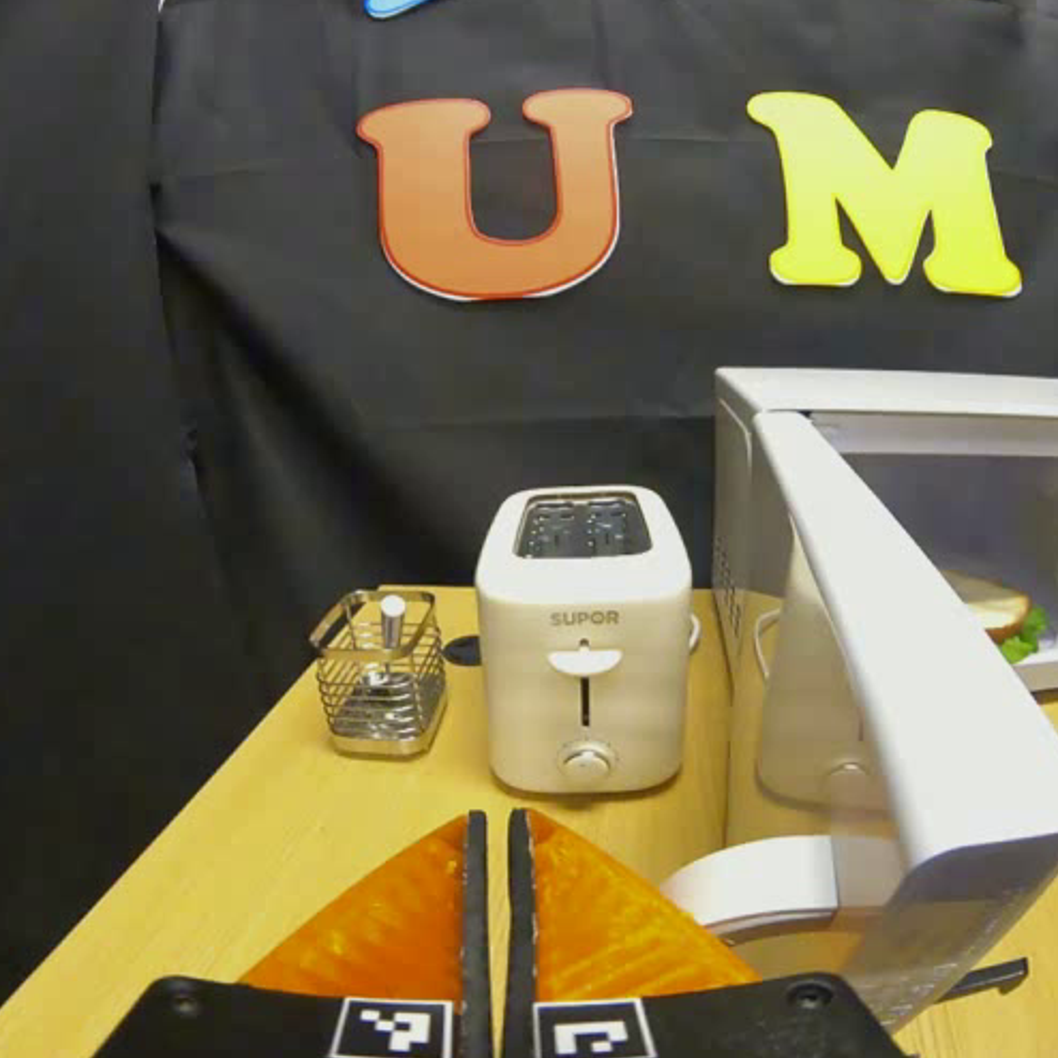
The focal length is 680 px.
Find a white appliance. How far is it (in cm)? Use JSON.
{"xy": [859, 515], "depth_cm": 20.0}
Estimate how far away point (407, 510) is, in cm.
80.6
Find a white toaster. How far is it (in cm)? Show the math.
Position in the image: (583, 575)
Edge pixels: (480, 644), (692, 635)
Size in pixels = sqrt((692 - 480)^2 + (644 - 635)^2) = 212 px
Physical size: about 11.8 cm
Distance = focal length * physical size / size in pixels = 680 * 11.8 / 212 = 37.8 cm
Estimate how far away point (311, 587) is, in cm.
83.0
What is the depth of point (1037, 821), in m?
0.07
